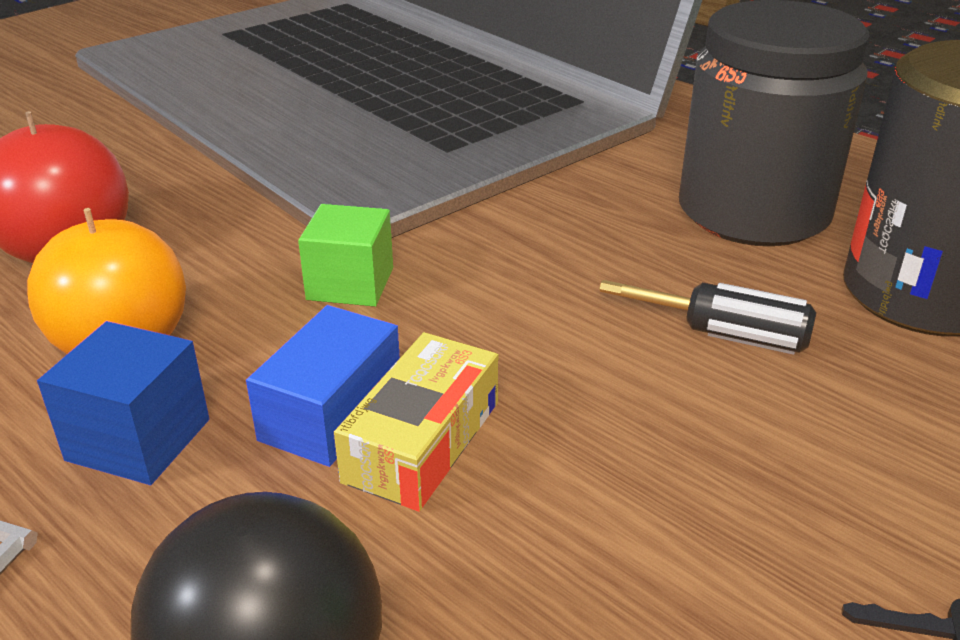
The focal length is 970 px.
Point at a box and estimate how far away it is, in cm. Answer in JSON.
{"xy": [417, 420], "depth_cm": 34.1}
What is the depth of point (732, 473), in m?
0.356
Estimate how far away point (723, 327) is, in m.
0.412
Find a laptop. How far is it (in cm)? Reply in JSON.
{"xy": [404, 94], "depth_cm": 61.8}
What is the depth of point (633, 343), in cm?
42.2
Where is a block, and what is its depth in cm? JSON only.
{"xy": [346, 254], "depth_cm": 43.0}
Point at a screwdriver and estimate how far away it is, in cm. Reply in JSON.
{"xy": [736, 314], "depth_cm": 41.0}
